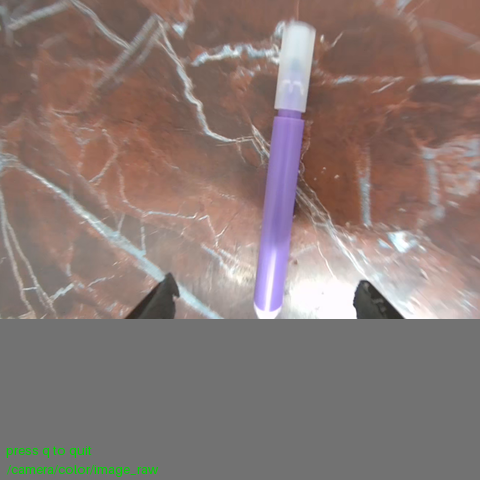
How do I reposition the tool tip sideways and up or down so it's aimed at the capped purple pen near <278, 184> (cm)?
0.7 cm to the right, then 2.3 cm up
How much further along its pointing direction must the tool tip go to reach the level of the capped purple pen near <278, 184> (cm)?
3.8 cm
